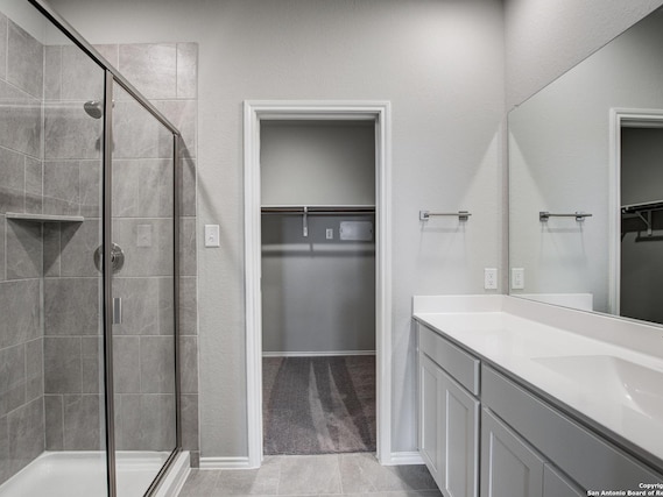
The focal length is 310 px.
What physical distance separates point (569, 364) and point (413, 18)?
190 cm

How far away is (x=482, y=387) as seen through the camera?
1.15 metres

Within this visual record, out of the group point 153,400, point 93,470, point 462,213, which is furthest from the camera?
point 462,213

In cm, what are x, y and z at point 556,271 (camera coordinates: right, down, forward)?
(108, 11, 156)

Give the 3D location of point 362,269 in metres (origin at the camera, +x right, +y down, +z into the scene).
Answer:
(0.35, 0.24, 3.60)

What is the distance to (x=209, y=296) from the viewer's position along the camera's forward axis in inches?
69.0

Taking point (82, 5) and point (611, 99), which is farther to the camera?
point (82, 5)

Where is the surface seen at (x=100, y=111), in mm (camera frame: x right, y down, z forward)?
(-955, -568, 1232)

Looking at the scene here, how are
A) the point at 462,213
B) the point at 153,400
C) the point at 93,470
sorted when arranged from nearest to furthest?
the point at 93,470 → the point at 153,400 → the point at 462,213

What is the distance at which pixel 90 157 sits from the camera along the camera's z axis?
49.6 inches

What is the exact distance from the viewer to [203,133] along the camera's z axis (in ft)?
5.71

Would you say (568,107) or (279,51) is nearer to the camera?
(568,107)

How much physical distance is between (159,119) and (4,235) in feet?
2.78

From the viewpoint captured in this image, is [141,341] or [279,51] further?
[279,51]

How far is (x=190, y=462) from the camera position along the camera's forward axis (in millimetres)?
1726

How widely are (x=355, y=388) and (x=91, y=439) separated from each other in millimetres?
1996

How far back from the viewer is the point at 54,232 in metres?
1.34

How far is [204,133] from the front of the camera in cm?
174

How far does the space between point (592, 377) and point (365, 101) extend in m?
1.61

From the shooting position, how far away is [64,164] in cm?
131

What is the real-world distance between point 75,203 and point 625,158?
2.22 m

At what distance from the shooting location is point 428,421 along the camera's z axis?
1.64 m

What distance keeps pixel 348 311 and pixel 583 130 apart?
2687 mm
